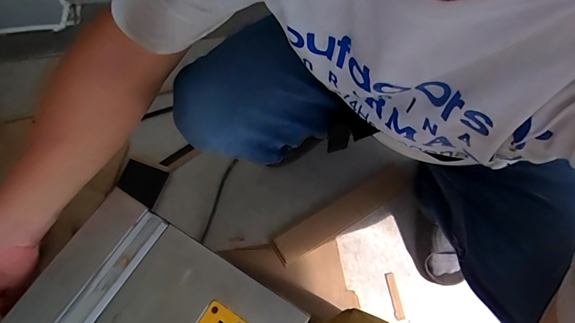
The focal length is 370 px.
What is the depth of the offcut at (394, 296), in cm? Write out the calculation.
Endpoints: (388, 272), (400, 320)
Physical size ≈ 9.6 cm
Size in pixels = sqrt((400 - 388)^2 + (320 - 272)^2) = 49 px
Depth = focal length * physical size / size in pixels = 370 * 9.6 / 49 = 72.5 cm
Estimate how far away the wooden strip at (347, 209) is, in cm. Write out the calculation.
Endpoints: (277, 255), (404, 174)
Physical size ≈ 31.7 cm
Size in pixels = sqrt((404 - 277)^2 + (255 - 174)^2) = 151 px
Depth = focal length * physical size / size in pixels = 370 * 31.7 / 151 = 77.7 cm
